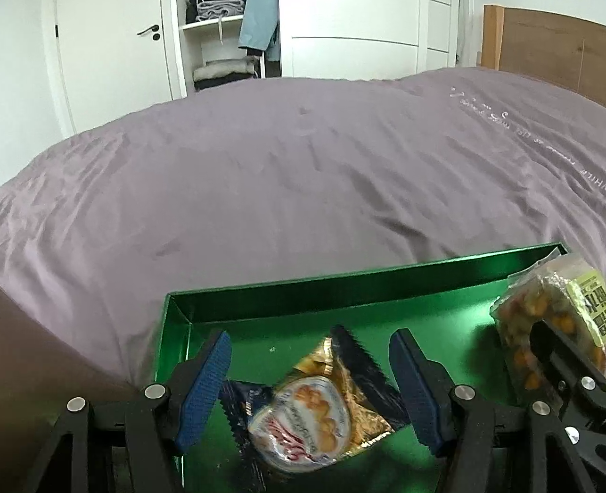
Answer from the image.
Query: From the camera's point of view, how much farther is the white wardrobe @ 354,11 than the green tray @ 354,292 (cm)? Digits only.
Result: 77.1
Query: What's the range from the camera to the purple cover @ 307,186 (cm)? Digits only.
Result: 27.4
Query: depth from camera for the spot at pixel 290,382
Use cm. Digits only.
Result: 12.1
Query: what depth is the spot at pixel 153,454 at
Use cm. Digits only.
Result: 4.7
